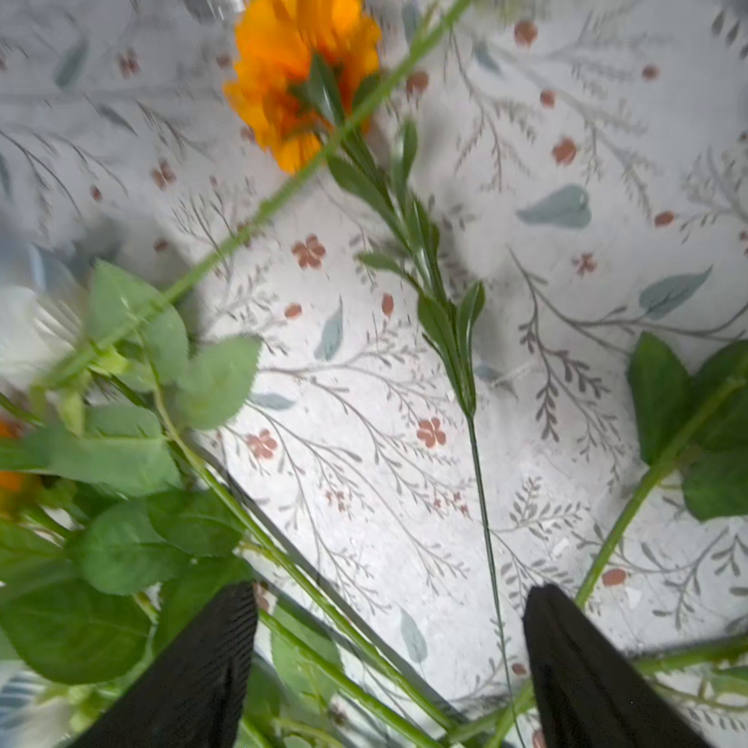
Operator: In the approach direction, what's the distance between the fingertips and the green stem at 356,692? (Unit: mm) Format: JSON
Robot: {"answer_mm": 58}
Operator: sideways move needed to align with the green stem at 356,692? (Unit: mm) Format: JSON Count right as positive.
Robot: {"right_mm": -24}
